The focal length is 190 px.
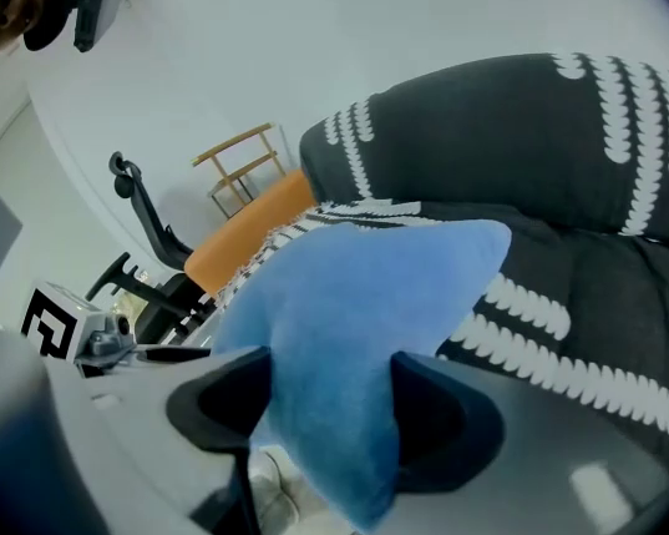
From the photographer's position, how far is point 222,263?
543 mm

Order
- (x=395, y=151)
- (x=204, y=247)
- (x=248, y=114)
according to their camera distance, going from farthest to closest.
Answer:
(x=248, y=114) → (x=204, y=247) → (x=395, y=151)

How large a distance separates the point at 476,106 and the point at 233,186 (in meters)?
0.752

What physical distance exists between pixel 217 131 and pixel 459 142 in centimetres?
136.9

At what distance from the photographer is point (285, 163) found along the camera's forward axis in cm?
83.1

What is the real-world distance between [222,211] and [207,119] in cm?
64.8

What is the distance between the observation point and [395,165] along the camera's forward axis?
15.75 inches

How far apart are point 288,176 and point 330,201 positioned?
182mm

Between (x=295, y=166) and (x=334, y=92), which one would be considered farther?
(x=295, y=166)

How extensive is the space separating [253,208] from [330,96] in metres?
0.432

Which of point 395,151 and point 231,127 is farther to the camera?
point 231,127

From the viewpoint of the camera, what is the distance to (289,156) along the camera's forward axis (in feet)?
2.538

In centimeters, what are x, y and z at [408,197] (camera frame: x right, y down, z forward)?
(18.3, -17.2, 43.4)

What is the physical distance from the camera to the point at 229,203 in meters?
1.157

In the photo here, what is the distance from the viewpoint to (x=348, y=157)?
19.03 inches

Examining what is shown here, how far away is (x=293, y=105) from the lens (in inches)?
21.37

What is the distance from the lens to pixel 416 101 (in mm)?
278

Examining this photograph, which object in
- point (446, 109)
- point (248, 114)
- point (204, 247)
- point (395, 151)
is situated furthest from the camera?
point (248, 114)

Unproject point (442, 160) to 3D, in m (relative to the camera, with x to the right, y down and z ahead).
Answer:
(0.217, -0.211, 0.314)

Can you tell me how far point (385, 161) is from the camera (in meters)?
0.412

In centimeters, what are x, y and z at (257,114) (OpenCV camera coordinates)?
(-35.2, -69.8, 67.3)

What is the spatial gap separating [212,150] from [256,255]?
1.386ft
